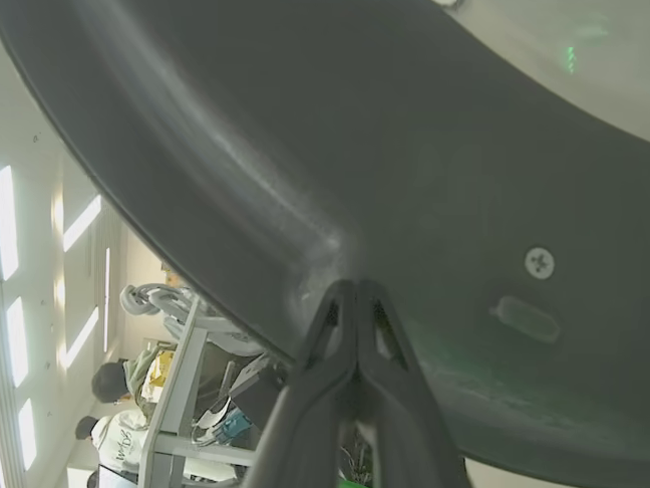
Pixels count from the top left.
[request] Let me know how far beyond point (397,184) point (4,141) sits along the viewing direction.
[reply] 2.21 m.
[request] camera to point (423,284) distance pls
[reply] 0.14 m.
[request] What is the depth value of point (45,274)?
[reply] 2.81 m.
